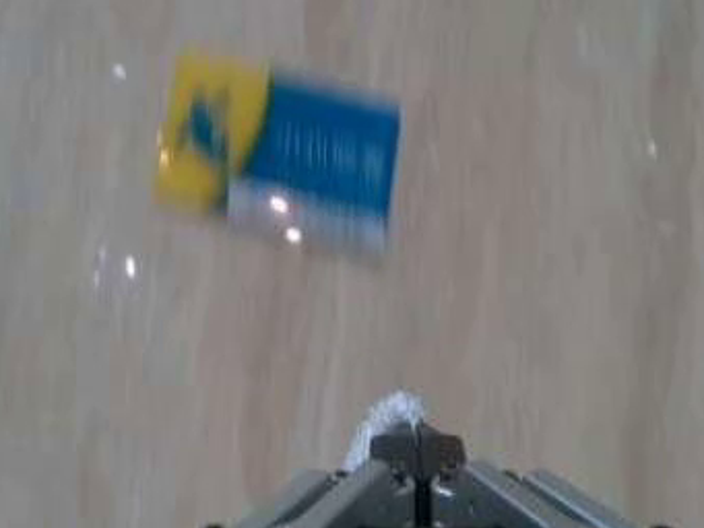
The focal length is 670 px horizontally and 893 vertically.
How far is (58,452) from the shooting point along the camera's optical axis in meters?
0.328

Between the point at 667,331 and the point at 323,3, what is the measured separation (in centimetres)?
23.4

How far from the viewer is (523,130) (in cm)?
36.8

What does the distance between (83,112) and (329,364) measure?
16.0 cm

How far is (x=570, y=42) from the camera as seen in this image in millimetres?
378

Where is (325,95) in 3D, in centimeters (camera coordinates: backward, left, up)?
(-36.1, 1.4, 6.8)

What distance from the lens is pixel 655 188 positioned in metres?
0.371

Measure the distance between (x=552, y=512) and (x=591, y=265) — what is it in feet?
0.754

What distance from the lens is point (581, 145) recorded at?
37.0 cm

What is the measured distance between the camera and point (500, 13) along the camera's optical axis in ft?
1.233

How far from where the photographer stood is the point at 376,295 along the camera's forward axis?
35.0cm

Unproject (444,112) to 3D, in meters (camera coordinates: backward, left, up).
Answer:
(-0.365, -0.051, 0.063)

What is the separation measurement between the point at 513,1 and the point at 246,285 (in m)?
0.193

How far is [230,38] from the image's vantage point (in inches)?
14.19

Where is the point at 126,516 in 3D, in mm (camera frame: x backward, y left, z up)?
(-327, 108, -91)

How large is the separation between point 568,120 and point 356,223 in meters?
0.130

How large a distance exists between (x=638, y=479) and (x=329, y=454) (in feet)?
0.539

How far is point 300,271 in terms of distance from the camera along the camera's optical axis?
0.348 m
